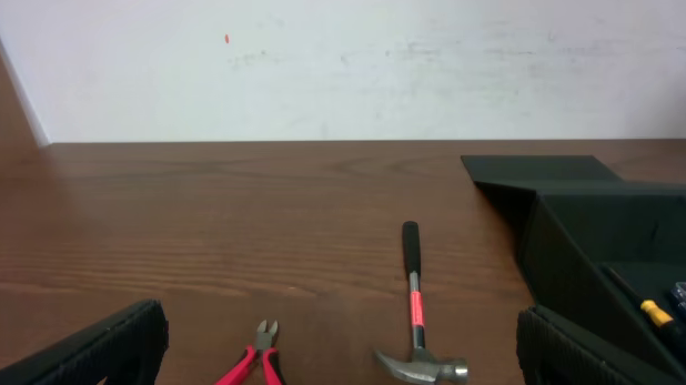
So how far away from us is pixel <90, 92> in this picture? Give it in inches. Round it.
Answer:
Close to 23 inches.
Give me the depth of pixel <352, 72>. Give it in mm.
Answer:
Around 545 millimetres.
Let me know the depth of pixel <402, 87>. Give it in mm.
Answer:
It's roughly 552 millimetres from the lens.
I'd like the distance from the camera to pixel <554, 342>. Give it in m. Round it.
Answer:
0.08 metres.
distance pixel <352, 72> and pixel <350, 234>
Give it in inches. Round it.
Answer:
It's about 11 inches.
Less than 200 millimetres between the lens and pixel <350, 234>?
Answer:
No
